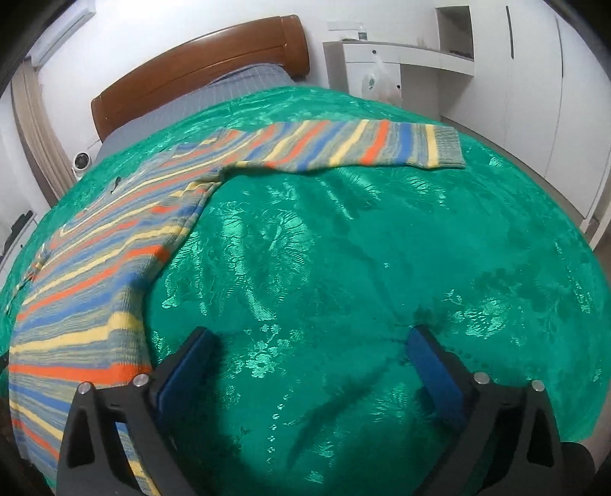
- Which has the lower depth value, pixel (186, 295) or pixel (208, 78)? Tell me briefly.
- Closer: pixel (186, 295)
- Say how far pixel (426, 306) is from pixel (147, 341). Answer in centimeters. Tell me briefly.
- Around 14.8 centimetres.
- Find the depth of pixel (301, 320). Answer in centimeters. Tell me briefly.
- Looks like 10.5 centimetres.
- How far is pixel (208, 78) to pixel (301, 320)? Answer in centimeters. Tell me briefly.
- Just about 187.6 centimetres.
- Depth estimate for pixel (426, 306), please. Answer in centimeters. Tell me briefly.
- Roughly 9.8 centimetres.
- what is distance of pixel (425, 254) to the camera
Answer in centimeters. Answer in a sentence.
- I'd estimate 11.6 centimetres.
